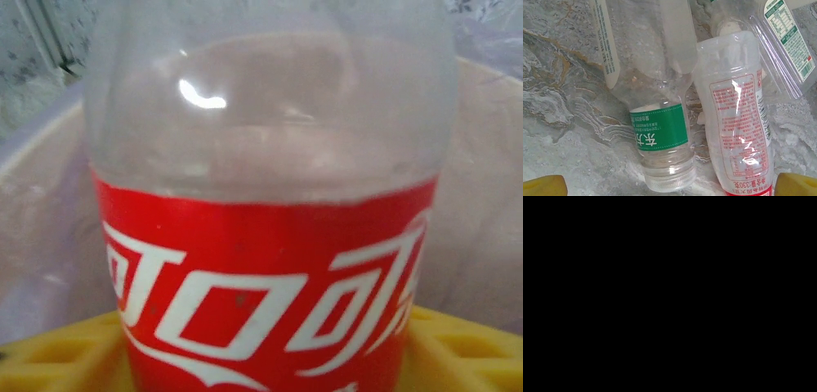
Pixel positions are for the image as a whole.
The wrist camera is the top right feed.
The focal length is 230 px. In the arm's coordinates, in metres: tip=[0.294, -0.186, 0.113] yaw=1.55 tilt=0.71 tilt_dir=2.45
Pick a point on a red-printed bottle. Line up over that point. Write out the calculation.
Red-printed bottle: pixel (738, 130)
Going straight down, the gripper lands at: (612, 155)
Gap right in the picture ≈ 0.084 m
Gap up in the picture ≈ 0.020 m
Picture right, in the arm's axes = (cos(yaw), sin(yaw)) = (cos(1.55), sin(1.55)) = (0.021, 1.000)
Picture up, in the arm's axes = (-sin(yaw), cos(yaw)) = (-1.000, 0.021)
Move = gap right × picture right + gap up × picture up = 0.084 × (0.021, 1.000) + 0.020 × (-1.000, 0.021) = (-0.018, 0.084) m
New position = tip + move = (0.294, -0.186) + (-0.018, 0.084) = (0.276, -0.102) m
Length of the move = √((-0.018)² + 0.084²) = 0.086 m
Lined up before moving (within 0.02 m)? 0.086 ≥ 0.02, so no
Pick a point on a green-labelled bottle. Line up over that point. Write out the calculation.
Green-labelled bottle: pixel (661, 139)
Going straight down, the gripper lands at: (612, 155)
Gap right in the picture ≈ 0.021 m
Gap up in the picture ≈ 0.015 m
Picture right, in the arm's axes = (cos(yaw), sin(yaw)) = (cos(1.55), sin(1.55)) = (0.021, 1.000)
Picture up, in the arm's axes = (-sin(yaw), cos(yaw)) = (-1.000, 0.021)
Move = gap right × picture right + gap up × picture up = 0.021 × (0.021, 1.000) + 0.015 × (-1.000, 0.021) = (-0.015, 0.021) m
New position = tip + move = (0.294, -0.186) + (-0.015, 0.021) = (0.279, -0.165) m
Length of the move = √((-0.015)² + 0.021²) = 0.026 m
Lined up before moving (within 0.02 m)? 0.026 ≥ 0.02, so no
